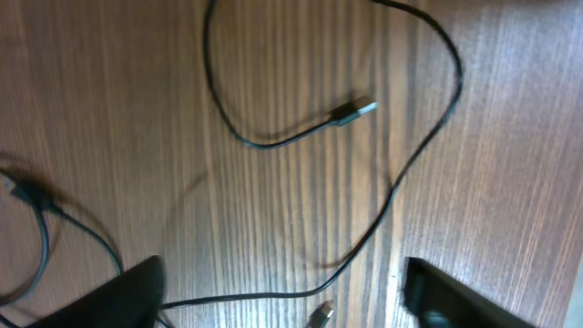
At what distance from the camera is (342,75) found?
0.666 feet

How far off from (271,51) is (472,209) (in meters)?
0.188

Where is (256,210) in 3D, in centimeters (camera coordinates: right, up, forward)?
(-2.5, -3.7, 22.7)

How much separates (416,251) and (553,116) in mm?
135

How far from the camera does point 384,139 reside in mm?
212

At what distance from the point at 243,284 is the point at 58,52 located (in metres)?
0.220

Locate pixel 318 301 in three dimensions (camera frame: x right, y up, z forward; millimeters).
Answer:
(25, -114, 244)

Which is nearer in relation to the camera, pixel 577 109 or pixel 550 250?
pixel 577 109

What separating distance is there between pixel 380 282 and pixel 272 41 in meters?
0.202

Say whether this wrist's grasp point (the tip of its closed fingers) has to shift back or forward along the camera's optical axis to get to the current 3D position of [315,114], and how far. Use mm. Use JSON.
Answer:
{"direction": "forward", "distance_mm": 115}

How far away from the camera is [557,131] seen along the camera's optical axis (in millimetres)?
206

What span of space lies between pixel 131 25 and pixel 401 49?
18.4 centimetres

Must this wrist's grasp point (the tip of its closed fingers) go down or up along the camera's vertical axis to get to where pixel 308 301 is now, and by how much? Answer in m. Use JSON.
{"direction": "down", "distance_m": 0.079}

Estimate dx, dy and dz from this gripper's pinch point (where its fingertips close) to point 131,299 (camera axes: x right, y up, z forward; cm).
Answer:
(-3.9, 0.1, -2.1)

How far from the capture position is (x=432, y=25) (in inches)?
7.65

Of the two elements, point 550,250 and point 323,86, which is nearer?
point 323,86

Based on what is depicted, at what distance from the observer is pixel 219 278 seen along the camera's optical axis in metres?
0.242

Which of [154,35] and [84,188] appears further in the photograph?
[84,188]

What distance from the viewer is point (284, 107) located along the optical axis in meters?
0.209

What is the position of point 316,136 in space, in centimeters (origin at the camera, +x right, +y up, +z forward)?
(2.0, 1.9, 21.3)

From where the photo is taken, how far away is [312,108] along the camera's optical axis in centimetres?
20.9

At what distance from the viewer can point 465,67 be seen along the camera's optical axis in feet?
0.655

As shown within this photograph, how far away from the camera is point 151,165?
0.222 m

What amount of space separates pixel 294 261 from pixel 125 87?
0.182 meters

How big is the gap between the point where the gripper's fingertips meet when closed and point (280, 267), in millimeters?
151
